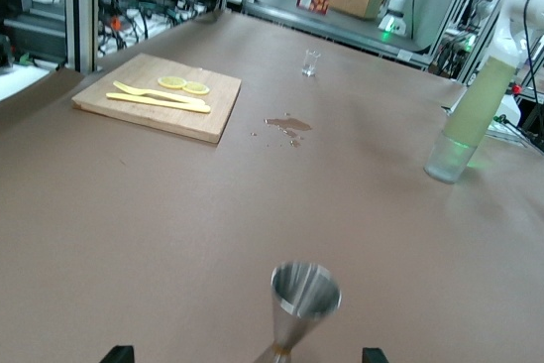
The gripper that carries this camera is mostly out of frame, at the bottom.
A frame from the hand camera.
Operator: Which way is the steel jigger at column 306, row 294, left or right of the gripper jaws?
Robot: right
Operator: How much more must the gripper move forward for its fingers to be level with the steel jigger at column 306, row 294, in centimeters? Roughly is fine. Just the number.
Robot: 11
